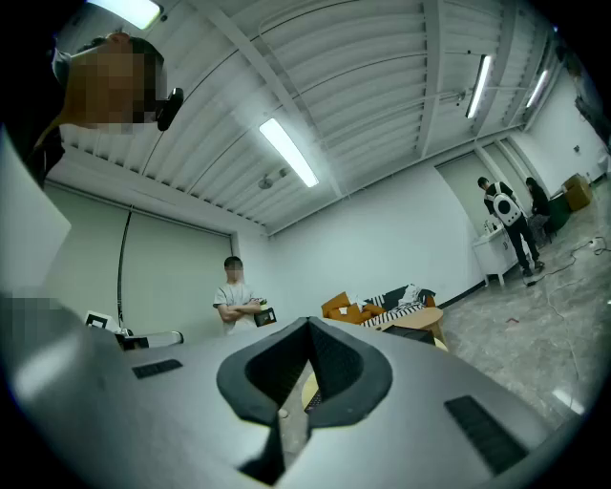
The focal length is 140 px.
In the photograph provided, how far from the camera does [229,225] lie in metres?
2.468

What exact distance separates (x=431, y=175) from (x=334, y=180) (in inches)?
82.68

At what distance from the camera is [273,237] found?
3.552 meters

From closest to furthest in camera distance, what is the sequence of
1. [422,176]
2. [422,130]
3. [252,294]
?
[252,294] → [422,130] → [422,176]

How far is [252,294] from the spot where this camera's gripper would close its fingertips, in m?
1.541

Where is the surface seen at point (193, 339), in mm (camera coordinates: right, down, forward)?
(-1442, 1184, 1351)

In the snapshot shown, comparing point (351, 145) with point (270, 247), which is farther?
point (270, 247)

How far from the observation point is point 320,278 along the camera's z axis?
113.27 inches

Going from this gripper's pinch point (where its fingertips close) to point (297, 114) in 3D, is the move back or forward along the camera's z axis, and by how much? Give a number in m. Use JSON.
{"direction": "forward", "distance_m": 1.063}

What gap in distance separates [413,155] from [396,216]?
1.390 m

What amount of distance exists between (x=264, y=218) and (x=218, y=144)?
6.142ft

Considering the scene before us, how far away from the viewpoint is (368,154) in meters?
2.155

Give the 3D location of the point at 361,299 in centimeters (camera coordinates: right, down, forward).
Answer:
(99.2, 97.9, 247.2)

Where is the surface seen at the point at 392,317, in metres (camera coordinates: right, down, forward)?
(1.200, 1.003, 1.732)

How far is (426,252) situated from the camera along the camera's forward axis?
83.96 inches

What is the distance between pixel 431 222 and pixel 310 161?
7.893 feet

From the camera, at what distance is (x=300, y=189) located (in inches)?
102.29

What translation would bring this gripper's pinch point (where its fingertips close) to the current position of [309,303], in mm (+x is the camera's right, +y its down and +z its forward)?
(59, 1124, 2749)

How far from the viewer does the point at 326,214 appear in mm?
3085

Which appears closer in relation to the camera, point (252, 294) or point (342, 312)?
point (252, 294)

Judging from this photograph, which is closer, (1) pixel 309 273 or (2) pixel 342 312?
(2) pixel 342 312

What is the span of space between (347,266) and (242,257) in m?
1.986

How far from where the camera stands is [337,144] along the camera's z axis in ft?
6.000

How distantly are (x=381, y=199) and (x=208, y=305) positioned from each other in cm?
352.9

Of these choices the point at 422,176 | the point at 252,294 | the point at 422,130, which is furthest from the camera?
the point at 422,176

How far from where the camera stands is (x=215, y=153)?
1.411 m

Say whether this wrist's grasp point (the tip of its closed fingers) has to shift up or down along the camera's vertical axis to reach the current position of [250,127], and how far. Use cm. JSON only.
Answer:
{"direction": "up", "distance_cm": 139.1}
